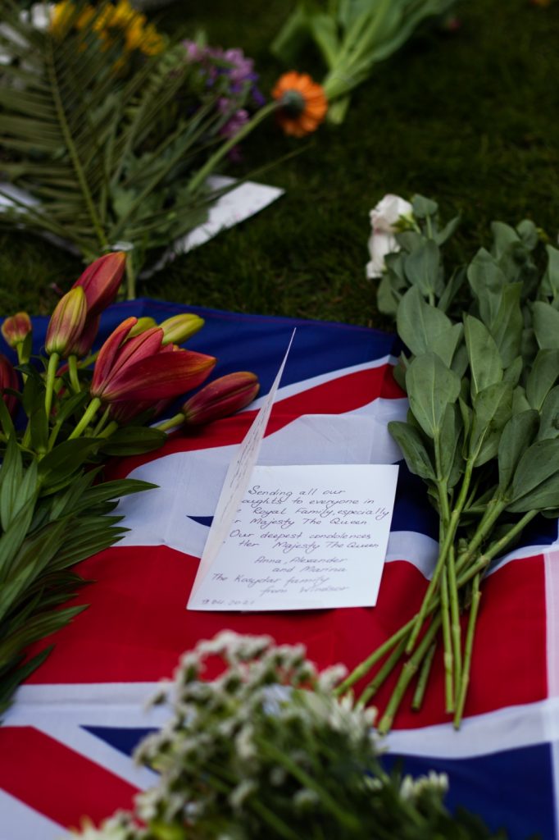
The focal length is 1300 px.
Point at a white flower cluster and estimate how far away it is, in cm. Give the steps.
Pixel: (385, 231)
Edges: (370, 279), (397, 196)
Size in the image = sqrt((397 - 370)**2 + (279 - 196)**2) = 87 px
Actual size ~ 7.4 cm
Distance = focal length * actual size / size in the image = 1300 * 7.4 / 87 = 110.6 cm
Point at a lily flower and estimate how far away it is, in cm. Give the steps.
Pixel: (145, 368)
Edges: (95, 368), (214, 364)
Size in the image = sqrt((214 - 95)**2 + (368 - 364)**2) = 119 px
Actual size ~ 8.0 cm
Distance = focal length * actual size / size in the image = 1300 * 8.0 / 119 = 87.4 cm
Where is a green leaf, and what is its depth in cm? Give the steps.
Pixel: (430, 390)
Edges: (429, 353), (431, 436)
Size in the image = sqrt((431 - 429)**2 + (436 - 353)**2) = 83 px
Actual size ~ 5.8 cm
Distance = focal length * actual size / size in the image = 1300 * 5.8 / 83 = 90.8 cm
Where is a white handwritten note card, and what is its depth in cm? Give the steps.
Pixel: (304, 540)
Edges: (188, 604), (394, 489)
Size in the image = sqrt((394 - 188)**2 + (604 - 489)**2) = 236 px
Actual size ~ 16.1 cm
Distance = focal length * actual size / size in the image = 1300 * 16.1 / 236 = 88.7 cm
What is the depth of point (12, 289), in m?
1.251
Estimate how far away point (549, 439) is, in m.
0.841
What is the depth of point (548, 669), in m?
0.767
